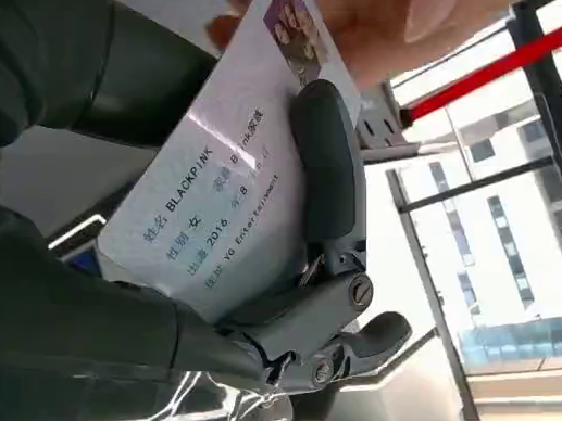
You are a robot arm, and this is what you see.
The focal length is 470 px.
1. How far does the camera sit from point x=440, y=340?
3.62 metres
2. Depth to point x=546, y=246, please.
3.24 metres
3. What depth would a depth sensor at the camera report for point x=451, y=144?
3.58 metres
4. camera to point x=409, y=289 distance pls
3.56 metres
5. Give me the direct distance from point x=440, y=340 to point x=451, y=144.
1.55 metres
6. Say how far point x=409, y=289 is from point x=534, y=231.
1.01 metres
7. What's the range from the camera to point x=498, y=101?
3.34 metres
